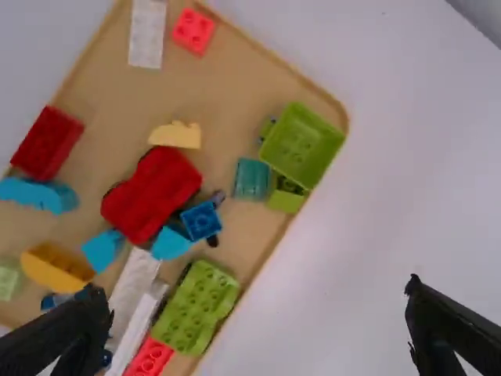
Point to an orange-yellow block. -> (56, 268)
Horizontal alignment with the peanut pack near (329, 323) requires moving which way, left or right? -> peanut pack not visible
Give a pixel on a pale yellow block, and its distance along the optical axis in mm. -> (176, 135), 286 mm
